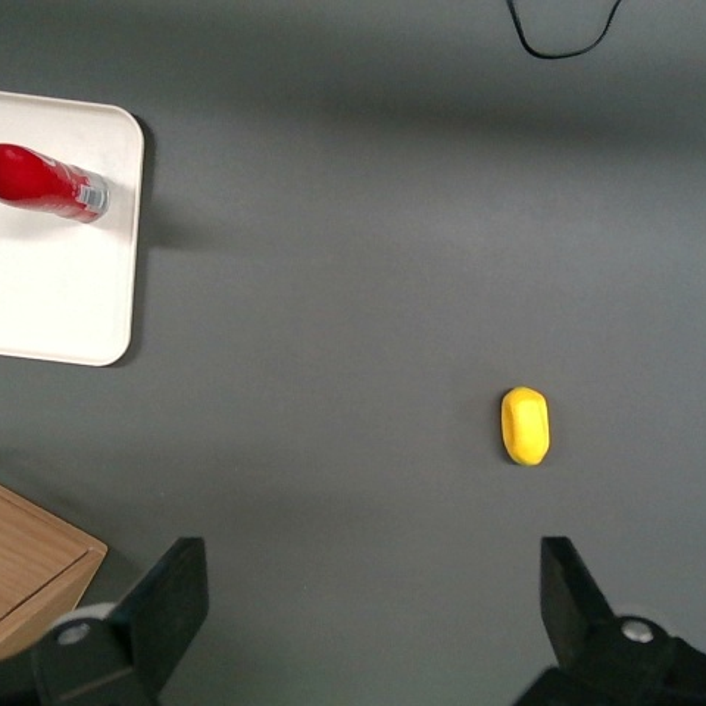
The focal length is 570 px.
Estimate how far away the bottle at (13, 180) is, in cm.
46.4
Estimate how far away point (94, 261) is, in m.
0.58
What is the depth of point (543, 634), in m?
0.64
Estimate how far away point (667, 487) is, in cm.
62.5
